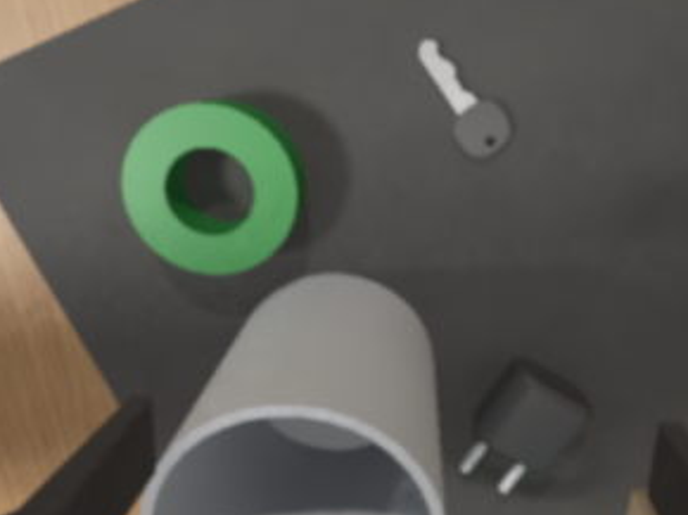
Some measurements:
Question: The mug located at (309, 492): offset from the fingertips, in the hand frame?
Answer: 3.8 cm to the left, 8.8 cm down, 9.5 cm forward

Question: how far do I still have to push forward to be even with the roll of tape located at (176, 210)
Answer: roughly 10.9 cm

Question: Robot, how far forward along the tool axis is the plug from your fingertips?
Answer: roughly 10.3 cm

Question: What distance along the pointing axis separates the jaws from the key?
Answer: roughly 12.1 cm

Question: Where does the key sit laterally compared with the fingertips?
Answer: 2.1 cm to the right

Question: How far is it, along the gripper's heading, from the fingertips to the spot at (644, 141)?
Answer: roughly 12.6 cm

